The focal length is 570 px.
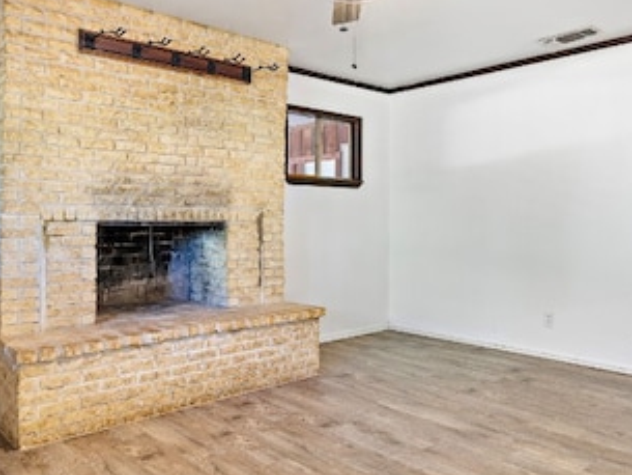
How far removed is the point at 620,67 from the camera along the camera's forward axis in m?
4.57

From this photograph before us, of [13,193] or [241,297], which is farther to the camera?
[241,297]

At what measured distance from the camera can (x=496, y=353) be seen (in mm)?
5203

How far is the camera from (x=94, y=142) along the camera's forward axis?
362cm

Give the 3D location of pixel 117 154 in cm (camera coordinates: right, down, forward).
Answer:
(-133, -55, 373)

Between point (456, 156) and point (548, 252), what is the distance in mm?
1304

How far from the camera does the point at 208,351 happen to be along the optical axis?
3818 millimetres

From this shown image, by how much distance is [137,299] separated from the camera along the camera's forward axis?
4513 mm

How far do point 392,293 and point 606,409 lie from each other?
283 cm

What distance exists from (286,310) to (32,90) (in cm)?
228

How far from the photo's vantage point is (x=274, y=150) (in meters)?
4.69

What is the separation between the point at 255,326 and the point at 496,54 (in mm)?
3143

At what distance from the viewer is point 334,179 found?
574 cm

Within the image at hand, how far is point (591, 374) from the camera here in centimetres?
456

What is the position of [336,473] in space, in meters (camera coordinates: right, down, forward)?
(0.10, 1.13, 2.74)

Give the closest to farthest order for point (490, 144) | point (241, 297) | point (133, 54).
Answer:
point (133, 54) < point (241, 297) < point (490, 144)

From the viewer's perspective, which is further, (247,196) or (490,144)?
(490,144)

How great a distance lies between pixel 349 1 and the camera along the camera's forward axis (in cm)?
266

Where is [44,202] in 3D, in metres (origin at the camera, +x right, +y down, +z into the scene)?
(-1.66, -0.22, 3.41)

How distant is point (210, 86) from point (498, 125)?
109 inches

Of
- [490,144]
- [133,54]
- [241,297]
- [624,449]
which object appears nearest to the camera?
[624,449]

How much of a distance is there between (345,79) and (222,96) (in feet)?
6.01

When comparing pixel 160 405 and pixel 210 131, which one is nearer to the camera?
pixel 160 405
